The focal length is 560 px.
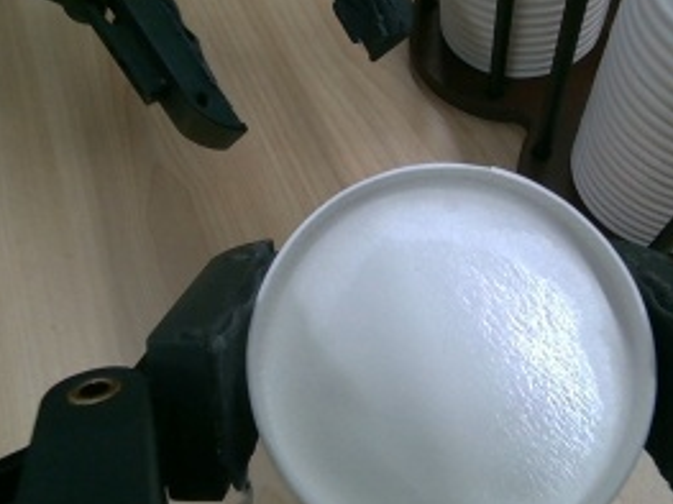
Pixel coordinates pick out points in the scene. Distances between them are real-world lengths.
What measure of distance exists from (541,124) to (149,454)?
0.195m

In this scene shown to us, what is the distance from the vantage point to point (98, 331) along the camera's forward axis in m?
0.246

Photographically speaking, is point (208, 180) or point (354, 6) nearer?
point (354, 6)

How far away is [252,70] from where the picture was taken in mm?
293

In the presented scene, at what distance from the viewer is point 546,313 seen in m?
0.074

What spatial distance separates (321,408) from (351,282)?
18mm

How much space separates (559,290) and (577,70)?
0.203m

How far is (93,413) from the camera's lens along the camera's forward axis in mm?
64

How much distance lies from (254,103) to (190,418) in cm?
23.3

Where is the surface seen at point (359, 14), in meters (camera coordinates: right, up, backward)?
(0.008, 0.074, -0.173)

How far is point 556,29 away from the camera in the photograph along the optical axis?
0.218 meters

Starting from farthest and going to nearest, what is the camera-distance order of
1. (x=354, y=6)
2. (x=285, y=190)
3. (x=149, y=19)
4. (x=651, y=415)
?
(x=285, y=190), (x=354, y=6), (x=149, y=19), (x=651, y=415)

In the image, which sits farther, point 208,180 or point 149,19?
point 208,180

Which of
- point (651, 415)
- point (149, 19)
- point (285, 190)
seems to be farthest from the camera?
point (285, 190)

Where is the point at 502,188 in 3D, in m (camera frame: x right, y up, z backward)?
(0.023, 0.009, -0.076)

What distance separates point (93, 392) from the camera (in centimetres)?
6.9

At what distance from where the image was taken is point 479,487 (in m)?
0.069

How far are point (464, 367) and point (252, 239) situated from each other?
185mm

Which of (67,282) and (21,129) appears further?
(21,129)

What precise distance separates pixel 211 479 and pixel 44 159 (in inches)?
10.48

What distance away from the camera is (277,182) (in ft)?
0.852

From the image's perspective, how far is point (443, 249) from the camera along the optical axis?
3.05 inches

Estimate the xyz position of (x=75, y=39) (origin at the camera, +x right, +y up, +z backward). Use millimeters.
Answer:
(-146, 120, -328)
